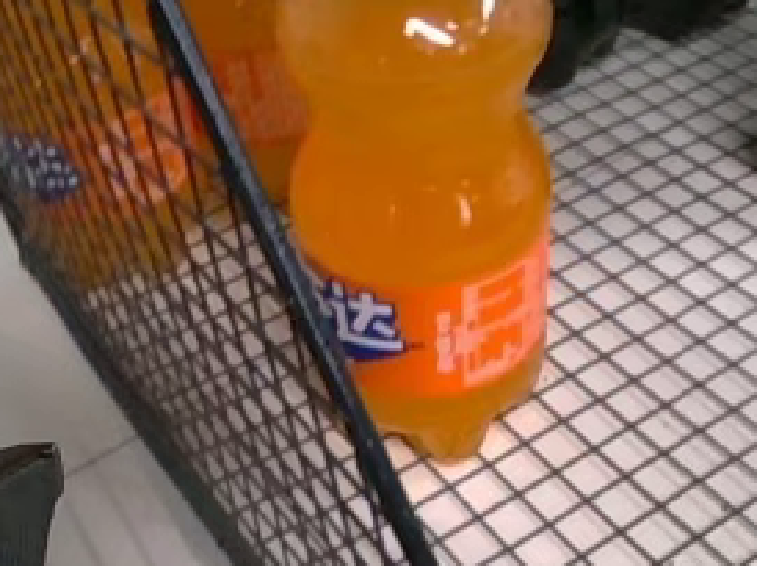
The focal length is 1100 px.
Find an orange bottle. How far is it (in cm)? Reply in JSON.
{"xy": [418, 6], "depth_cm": 20.4}
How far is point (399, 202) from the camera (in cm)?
22.9
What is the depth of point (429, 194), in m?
0.228
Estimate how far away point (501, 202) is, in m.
0.235
